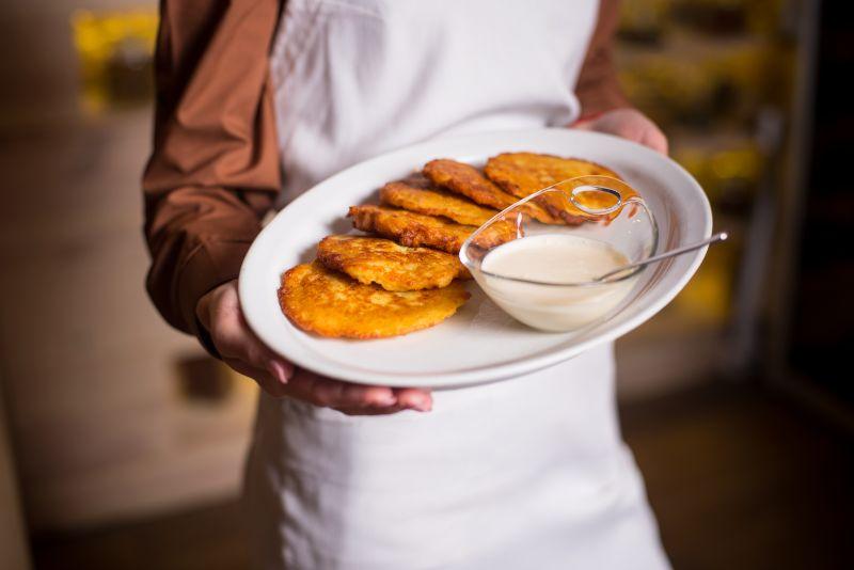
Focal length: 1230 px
### Across, is the glass bowl bigger than 20 cm? (yes/no)
no

### The golden fried pancake @ (360,304), the white plate: bigger? Tell me briefly.
bigger is the white plate

### How far is it from the golden fried pancake @ (360,304) over to the white plate @ (479,318)? Tell me briefly.
My estimate is 8.3 cm.

### what is distance of the golden fried pancake @ (360,304) to the camera
Tell me briefly.
84.6 cm from the camera.

### How far into the scene is the glass bowl, counting from the camera? Tell me briefly.
It's about 84.4 cm away.

